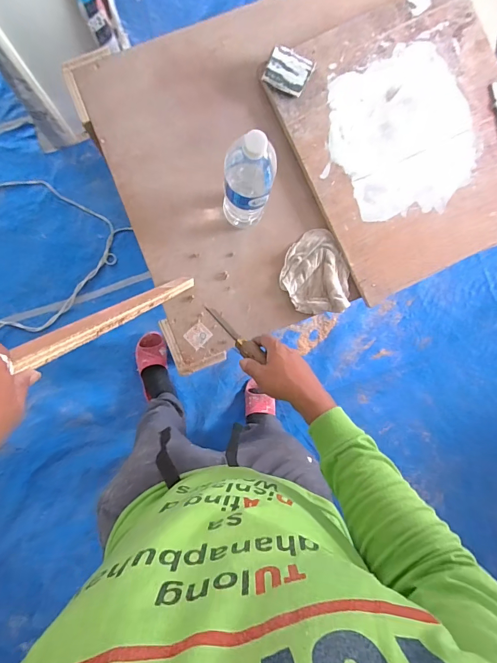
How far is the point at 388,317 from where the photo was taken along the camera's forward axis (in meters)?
1.52

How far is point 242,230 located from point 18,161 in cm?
118.5

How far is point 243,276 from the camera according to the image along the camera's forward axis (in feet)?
2.46

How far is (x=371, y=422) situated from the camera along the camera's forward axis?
146.8 centimetres

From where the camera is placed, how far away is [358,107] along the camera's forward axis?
0.76m

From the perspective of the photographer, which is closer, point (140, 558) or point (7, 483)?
point (140, 558)

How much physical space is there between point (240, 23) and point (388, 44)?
28.6cm

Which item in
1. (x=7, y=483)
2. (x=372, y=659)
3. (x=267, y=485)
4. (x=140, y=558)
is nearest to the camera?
(x=372, y=659)

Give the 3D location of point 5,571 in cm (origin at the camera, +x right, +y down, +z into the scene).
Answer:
(-94.5, 93.3, 135.0)

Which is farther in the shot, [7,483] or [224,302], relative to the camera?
[7,483]

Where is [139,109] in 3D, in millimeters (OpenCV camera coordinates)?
(-209, -419, 734)

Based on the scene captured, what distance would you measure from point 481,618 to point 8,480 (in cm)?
157.9

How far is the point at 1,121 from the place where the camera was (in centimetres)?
146.5

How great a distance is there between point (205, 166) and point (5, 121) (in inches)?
46.62

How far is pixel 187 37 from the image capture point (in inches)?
28.73

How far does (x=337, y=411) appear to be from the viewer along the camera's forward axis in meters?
0.46

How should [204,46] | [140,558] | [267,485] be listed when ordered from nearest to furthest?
[140,558] < [267,485] < [204,46]

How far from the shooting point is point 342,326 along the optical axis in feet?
4.89

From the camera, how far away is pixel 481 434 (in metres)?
1.53

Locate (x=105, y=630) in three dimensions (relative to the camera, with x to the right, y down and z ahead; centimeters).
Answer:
(-8.5, 17.9, 20.7)

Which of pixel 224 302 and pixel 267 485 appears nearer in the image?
pixel 267 485

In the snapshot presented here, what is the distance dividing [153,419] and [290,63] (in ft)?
2.62

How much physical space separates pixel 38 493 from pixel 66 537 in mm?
210
